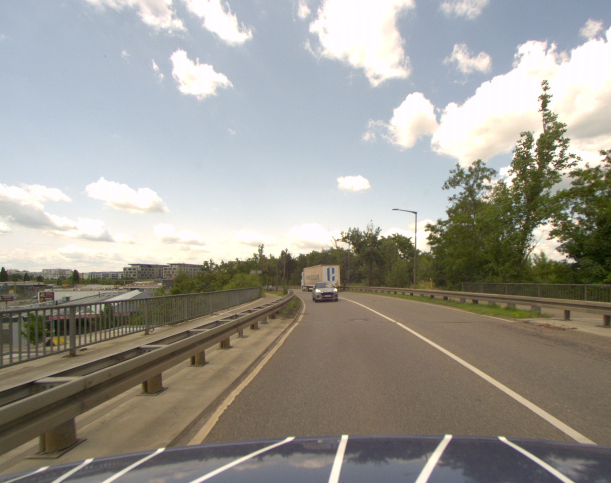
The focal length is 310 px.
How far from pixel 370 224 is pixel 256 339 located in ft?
101

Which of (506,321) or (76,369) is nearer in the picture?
(76,369)

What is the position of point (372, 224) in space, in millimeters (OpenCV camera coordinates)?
(8362, -2011, 36955)

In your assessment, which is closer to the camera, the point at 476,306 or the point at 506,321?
the point at 506,321

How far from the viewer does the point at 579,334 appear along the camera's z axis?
262 inches

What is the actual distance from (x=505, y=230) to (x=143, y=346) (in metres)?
16.0

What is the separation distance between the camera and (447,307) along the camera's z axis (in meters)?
14.5

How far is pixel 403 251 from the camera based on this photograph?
60.9 meters

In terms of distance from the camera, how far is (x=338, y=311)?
16.5 m

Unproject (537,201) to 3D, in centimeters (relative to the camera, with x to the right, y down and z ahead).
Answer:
(1132, -197, 1393)

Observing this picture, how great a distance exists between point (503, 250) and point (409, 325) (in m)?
9.38

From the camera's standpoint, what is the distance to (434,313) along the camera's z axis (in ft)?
42.4

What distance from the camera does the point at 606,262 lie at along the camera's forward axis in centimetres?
1427

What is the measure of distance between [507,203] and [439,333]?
1055 centimetres

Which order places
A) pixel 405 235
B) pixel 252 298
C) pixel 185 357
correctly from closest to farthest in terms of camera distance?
pixel 185 357, pixel 252 298, pixel 405 235

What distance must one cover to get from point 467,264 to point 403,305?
7.67 meters

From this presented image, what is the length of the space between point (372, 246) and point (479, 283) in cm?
1485

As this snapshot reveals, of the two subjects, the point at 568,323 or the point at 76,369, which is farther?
the point at 568,323

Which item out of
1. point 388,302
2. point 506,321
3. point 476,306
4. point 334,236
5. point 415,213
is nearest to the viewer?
point 506,321

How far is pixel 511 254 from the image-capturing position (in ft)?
50.0

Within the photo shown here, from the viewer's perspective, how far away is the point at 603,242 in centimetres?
1288

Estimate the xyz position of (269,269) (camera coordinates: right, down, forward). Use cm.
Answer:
(-642, 535, 5805)

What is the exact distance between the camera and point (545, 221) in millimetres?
14367
